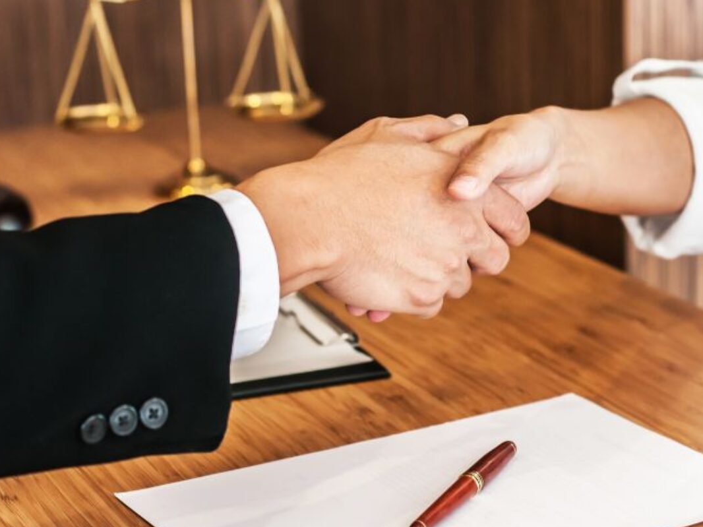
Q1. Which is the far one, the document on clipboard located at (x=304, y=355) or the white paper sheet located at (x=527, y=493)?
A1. The document on clipboard

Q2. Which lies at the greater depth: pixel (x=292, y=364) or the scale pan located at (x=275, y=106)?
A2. The scale pan located at (x=275, y=106)

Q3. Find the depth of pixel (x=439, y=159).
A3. 1.29m

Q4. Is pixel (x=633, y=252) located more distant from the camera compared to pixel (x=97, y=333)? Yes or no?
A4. Yes

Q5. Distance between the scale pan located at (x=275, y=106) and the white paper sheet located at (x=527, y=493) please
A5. 0.66m

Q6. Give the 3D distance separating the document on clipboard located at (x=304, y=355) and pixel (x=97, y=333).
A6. 0.29m

